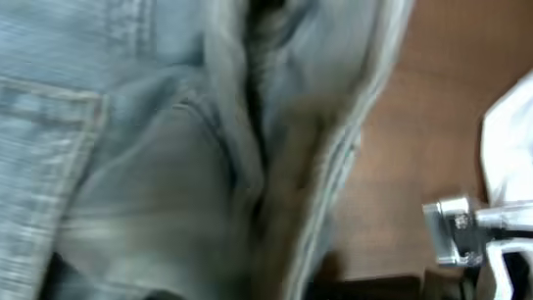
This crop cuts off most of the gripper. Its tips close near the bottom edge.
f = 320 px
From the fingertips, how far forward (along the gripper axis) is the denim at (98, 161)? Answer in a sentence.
The remaining forward travel before the fingers are even with the denim at (98, 161) is 87 mm.
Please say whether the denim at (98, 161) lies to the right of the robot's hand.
no
